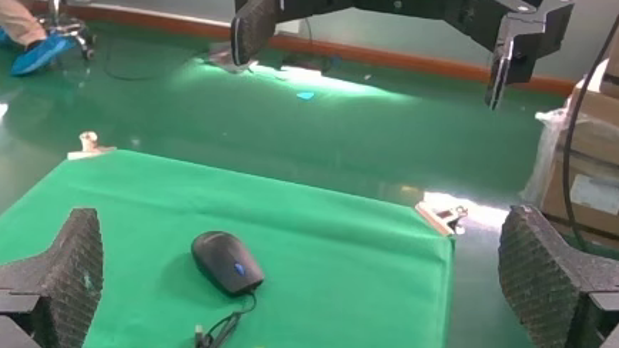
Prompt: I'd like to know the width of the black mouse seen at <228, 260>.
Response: Around 6.6 centimetres.

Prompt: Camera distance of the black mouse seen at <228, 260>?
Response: Around 76.1 centimetres.

